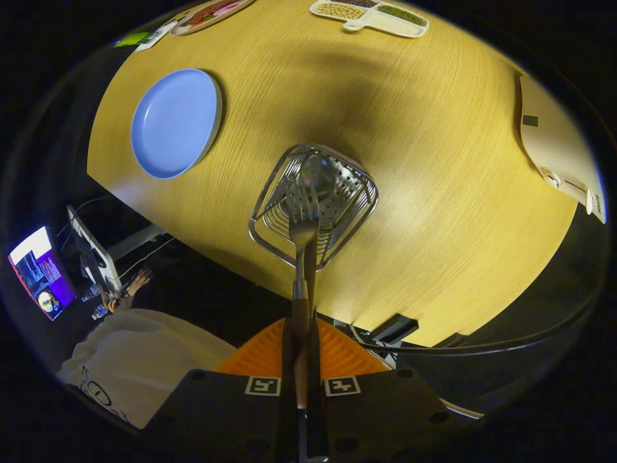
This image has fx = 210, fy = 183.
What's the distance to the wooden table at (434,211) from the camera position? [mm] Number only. 213
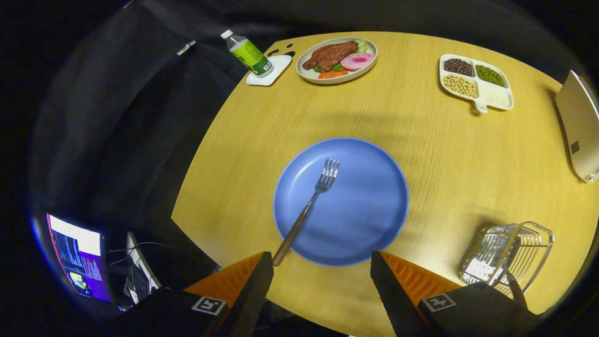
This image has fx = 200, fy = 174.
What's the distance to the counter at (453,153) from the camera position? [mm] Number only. 234
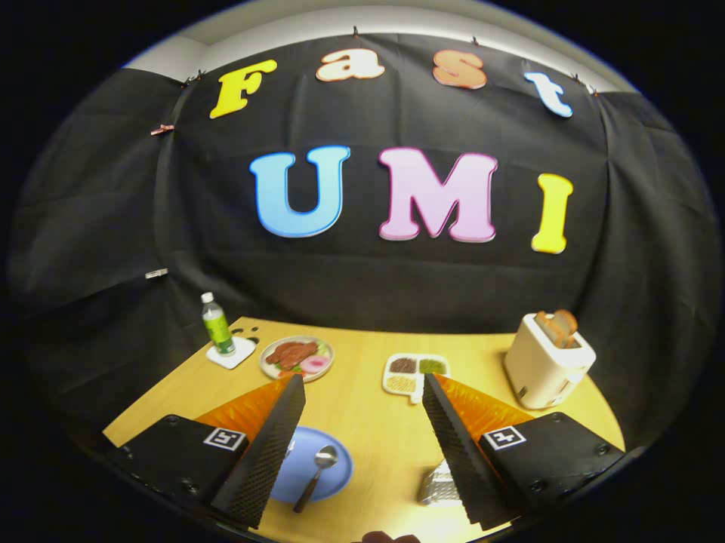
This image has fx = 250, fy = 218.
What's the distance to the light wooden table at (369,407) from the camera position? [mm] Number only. 443
